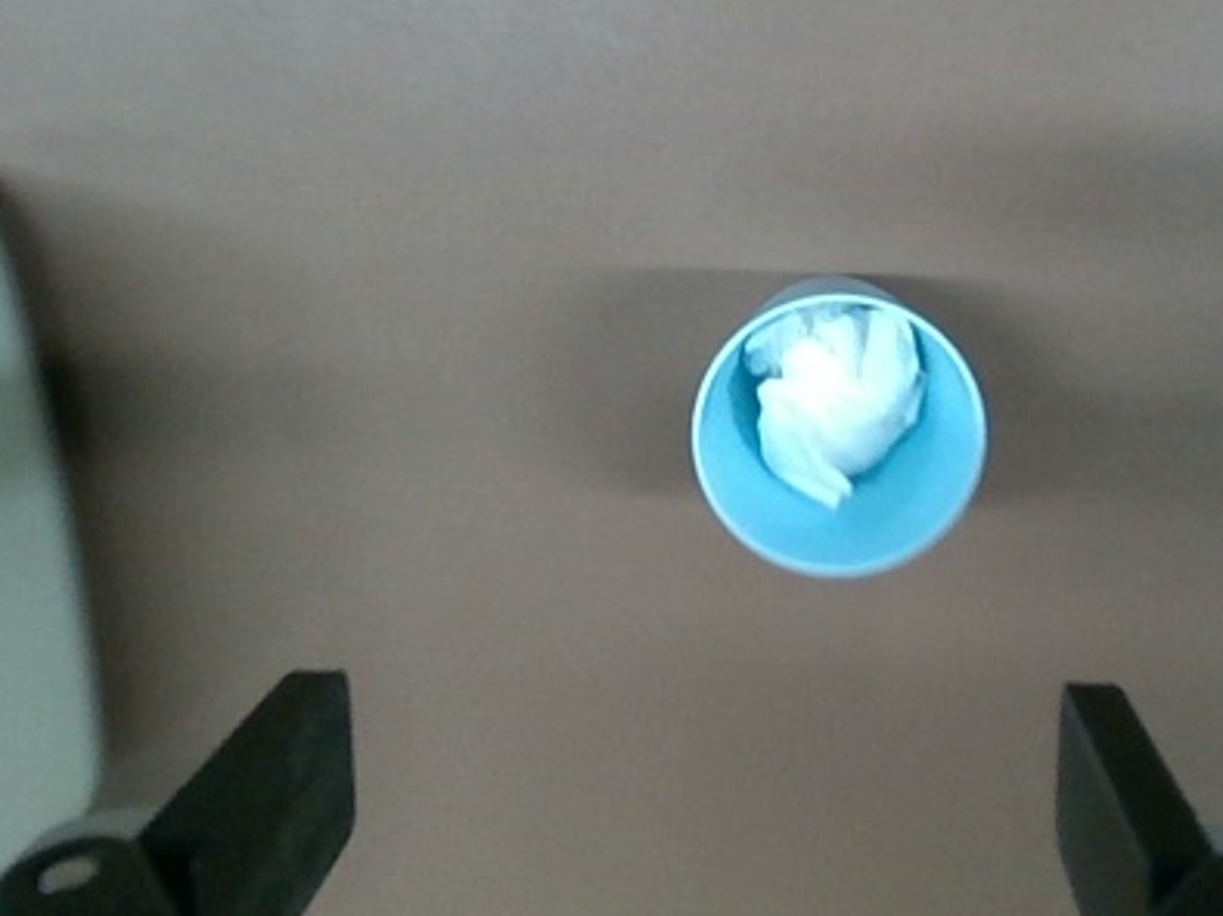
> For a two-finger grasp, how wide is the white tissue? (in centimetres) Digits only.
4.9
